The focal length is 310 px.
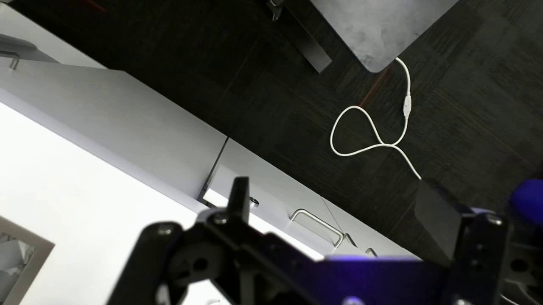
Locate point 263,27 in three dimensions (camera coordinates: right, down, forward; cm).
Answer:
(-4.1, -48.4, 119.5)

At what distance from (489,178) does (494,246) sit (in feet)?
5.317

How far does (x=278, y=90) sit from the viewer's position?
1.251 metres

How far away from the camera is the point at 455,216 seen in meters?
0.127

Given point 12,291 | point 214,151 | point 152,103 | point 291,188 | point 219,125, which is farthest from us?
point 219,125

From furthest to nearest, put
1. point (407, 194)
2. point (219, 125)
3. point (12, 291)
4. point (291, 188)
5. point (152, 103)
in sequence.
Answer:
point (407, 194), point (219, 125), point (291, 188), point (152, 103), point (12, 291)

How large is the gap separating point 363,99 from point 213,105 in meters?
0.613

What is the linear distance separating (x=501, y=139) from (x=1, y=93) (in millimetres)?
1675

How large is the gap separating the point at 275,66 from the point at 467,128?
87.7 cm

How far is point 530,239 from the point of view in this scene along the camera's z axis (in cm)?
11.2

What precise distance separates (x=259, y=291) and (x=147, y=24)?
1.276m

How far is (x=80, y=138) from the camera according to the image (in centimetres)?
41.5

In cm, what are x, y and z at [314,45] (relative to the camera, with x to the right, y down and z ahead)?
(15.3, -41.3, 119.1)

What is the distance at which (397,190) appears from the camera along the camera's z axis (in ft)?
4.595

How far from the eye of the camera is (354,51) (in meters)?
0.478

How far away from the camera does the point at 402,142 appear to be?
1347 millimetres

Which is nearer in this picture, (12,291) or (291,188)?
(12,291)

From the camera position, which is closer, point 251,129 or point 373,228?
point 251,129

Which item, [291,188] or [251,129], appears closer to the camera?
[291,188]

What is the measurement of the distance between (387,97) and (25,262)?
4.095 feet

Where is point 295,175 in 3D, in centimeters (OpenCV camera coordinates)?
(9.4, 9.6, 133.9)

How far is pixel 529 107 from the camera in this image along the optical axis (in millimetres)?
1357

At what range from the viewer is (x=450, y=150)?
137.5 centimetres
